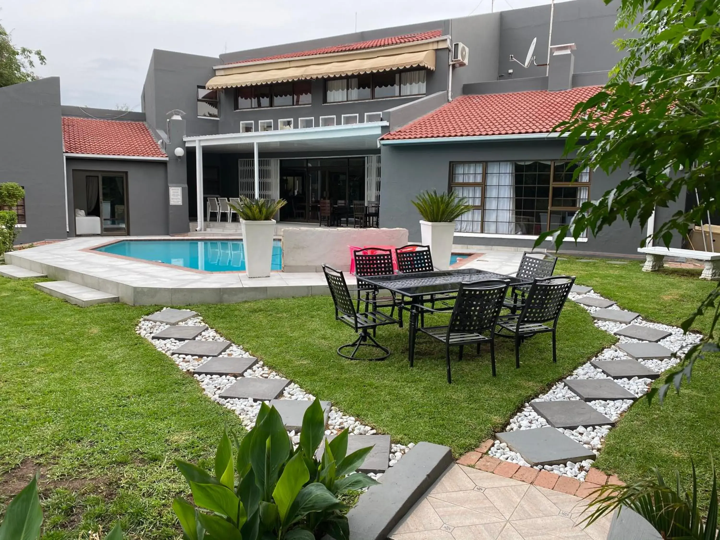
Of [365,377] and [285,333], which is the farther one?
[285,333]

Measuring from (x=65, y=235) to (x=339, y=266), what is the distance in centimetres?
1099

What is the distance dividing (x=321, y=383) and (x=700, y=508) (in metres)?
2.87

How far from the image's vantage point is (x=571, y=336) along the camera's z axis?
21.0 feet

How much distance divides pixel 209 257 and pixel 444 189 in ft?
21.3

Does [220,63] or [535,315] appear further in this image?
[220,63]

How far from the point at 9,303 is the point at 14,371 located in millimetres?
3515

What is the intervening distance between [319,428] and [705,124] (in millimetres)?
1921

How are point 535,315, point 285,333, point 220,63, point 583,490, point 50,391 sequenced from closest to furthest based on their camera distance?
point 583,490
point 50,391
point 535,315
point 285,333
point 220,63

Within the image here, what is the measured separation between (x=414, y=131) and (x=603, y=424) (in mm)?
11868

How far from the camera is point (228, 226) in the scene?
19641mm

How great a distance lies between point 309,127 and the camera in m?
17.9

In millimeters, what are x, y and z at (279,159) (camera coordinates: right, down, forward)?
(-3209, -4401, 21594)

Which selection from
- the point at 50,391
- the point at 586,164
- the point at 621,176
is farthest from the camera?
the point at 621,176

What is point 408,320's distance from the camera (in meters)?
7.19

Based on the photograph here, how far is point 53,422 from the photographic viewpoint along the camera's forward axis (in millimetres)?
3844

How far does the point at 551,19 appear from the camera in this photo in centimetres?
1709

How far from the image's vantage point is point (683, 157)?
1336 millimetres

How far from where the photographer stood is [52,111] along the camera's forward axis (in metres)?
16.2

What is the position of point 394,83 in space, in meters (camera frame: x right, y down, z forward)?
(1.15, -6.15, 17.91)

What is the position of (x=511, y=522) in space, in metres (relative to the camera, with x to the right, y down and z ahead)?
(0.76, 1.27, 2.72)

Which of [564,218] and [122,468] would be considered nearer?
[122,468]

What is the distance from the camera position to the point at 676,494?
1953 mm
